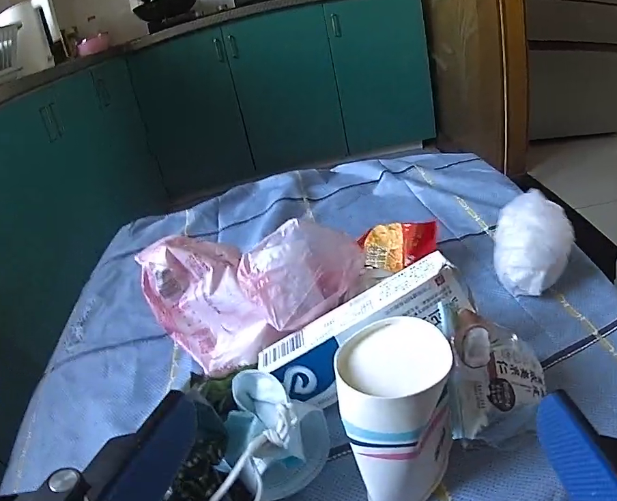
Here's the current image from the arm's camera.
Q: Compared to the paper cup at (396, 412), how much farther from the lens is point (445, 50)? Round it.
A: about 136 centimeters
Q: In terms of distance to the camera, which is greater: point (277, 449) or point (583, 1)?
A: point (583, 1)
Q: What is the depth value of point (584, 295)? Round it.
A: about 28 centimeters
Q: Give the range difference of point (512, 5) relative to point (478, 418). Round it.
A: about 97 centimeters
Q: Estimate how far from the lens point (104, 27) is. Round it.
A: about 182 centimeters
